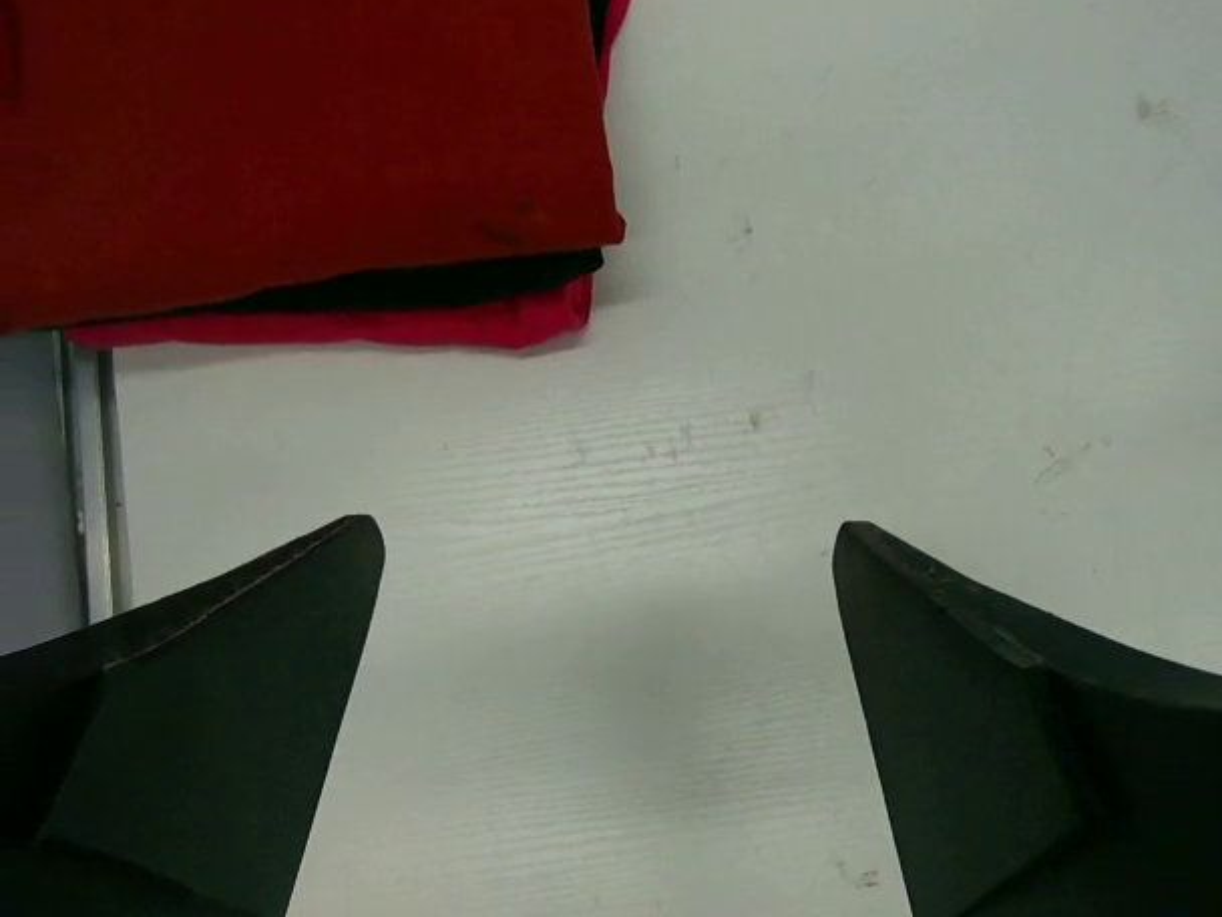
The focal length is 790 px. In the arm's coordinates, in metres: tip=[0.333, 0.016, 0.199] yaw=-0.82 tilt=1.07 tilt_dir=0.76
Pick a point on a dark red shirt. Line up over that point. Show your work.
Dark red shirt: at (304, 133)
Where the gripper would land: (625, 569)
Error right in the picture ≈ -0.115 m
Error up in the picture ≈ 0.150 m
Picture right, in the arm's axes = (cos(yaw), sin(yaw)) = (cos(-0.82), sin(-0.82)) = (0.682, -0.731)
Picture up, in the arm's axes = (-sin(yaw), cos(yaw)) = (0.731, 0.682)
Move = error right · picture right + error up · picture up = -0.115 · (0.682, -0.731) + 0.150 · (0.731, 0.682) = (0.031, 0.186) m
New position = tip + move = (0.333, 0.016) + (0.031, 0.186) = (0.364, 0.202) m
Distance to move = √(0.031² + 0.186²) = 0.189 m
Lined up to begin with (within 0.02 m)? 0.189 ≥ 0.02, so no
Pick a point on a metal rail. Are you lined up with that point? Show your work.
Metal rail: at (81, 475)
Where the gripper would land: (625, 569)
Error right in the picture ≈ -0.247 m
Error up in the picture ≈ 0.039 m
Picture right, in the arm's axes = (cos(yaw), sin(yaw)) = (cos(-0.82), sin(-0.82)) = (0.682, -0.731)
Picture up, in the arm's axes = (-sin(yaw), cos(yaw)) = (0.731, 0.682)
Move = error right · picture right + error up · picture up = -0.247 · (0.682, -0.731) + 0.039 · (0.731, 0.682) = (-0.140, 0.207) m
New position = tip + move = (0.333, 0.016) + (-0.140, 0.207) = (0.193, 0.223) m
Distance to move = √((-0.140)² + 0.207²) = 0.250 m
Lined up (within 0.02 m)? 0.250 ≥ 0.02, so no
